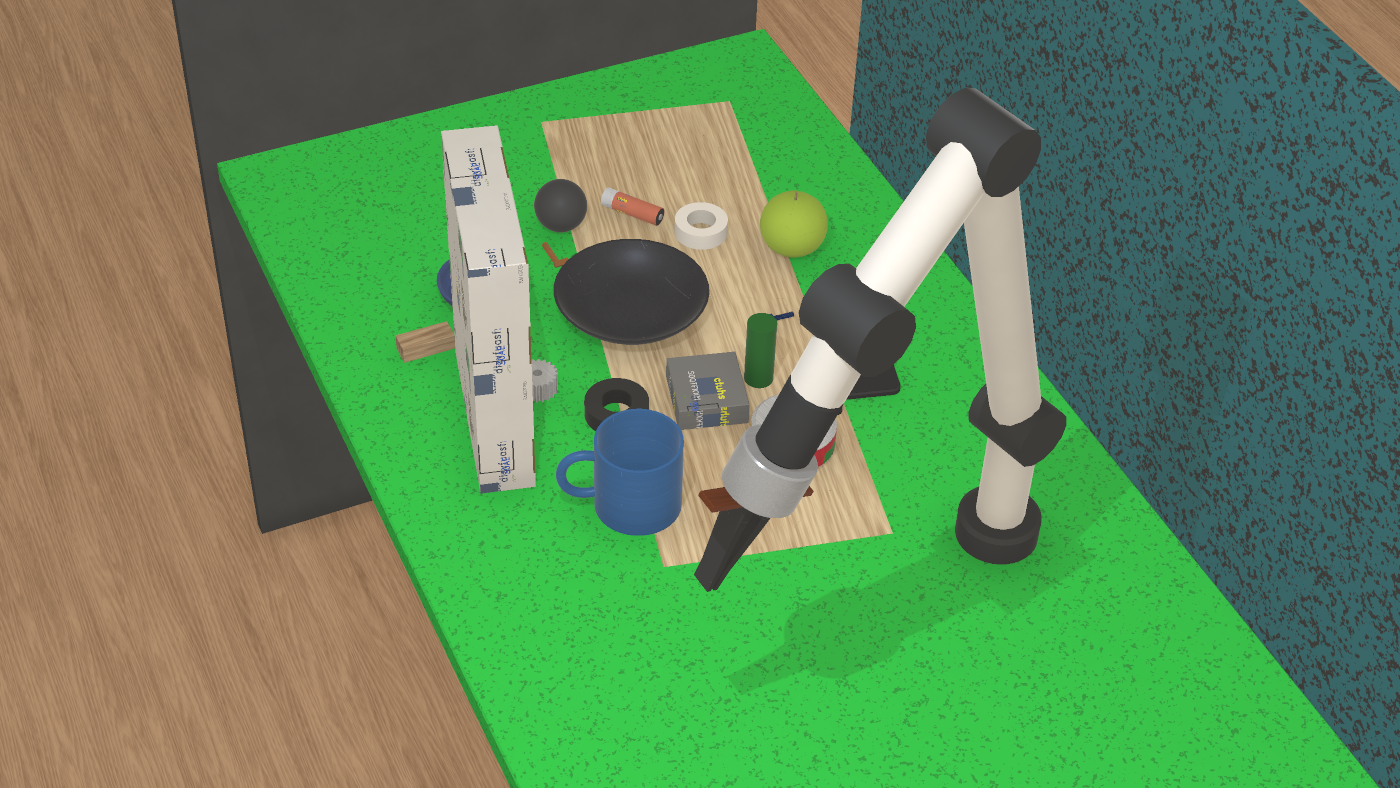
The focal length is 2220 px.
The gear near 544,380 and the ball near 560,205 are 0.25 meters apart.
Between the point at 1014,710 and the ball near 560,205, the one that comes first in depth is the point at 1014,710.
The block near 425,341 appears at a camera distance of 2.28 meters.
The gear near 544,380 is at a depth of 2.24 meters.
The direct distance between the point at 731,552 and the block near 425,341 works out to 0.60 meters.
